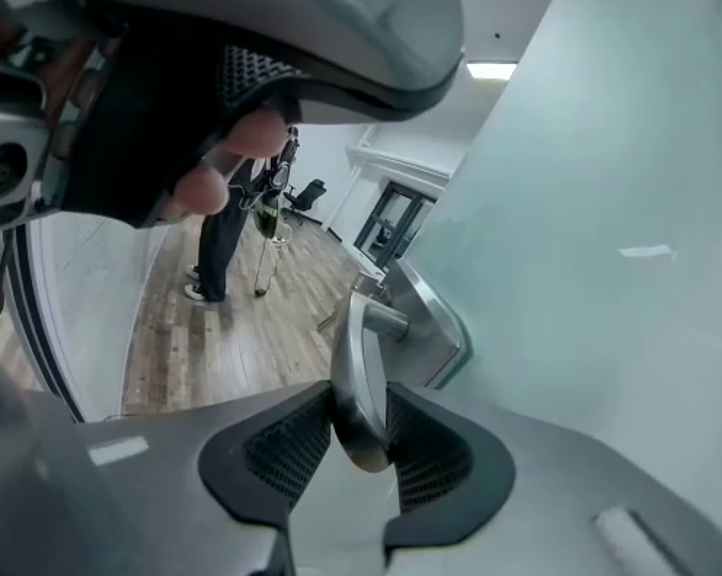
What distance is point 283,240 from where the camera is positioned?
8.133ft

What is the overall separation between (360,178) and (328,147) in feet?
2.533

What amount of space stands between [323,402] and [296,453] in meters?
0.026

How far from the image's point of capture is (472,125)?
97.55 inches

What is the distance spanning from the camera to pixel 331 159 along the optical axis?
3.351 m

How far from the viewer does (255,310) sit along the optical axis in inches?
55.56

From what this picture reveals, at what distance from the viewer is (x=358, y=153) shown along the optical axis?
3.487 m

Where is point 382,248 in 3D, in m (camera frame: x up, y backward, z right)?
(0.668, -3.585, 0.351)

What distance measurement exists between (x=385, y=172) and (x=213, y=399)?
12.424ft

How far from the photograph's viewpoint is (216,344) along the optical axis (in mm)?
1037

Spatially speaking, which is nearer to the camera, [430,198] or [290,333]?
[290,333]

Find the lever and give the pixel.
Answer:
(357,352)

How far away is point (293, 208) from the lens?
3.201 m

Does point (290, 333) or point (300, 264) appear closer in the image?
point (290, 333)

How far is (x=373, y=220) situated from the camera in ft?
11.883

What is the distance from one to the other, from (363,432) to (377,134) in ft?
15.228

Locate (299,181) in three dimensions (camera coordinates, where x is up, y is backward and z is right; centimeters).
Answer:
(171.7, -324.0, -100.5)

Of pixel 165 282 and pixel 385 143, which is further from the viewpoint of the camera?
pixel 385 143
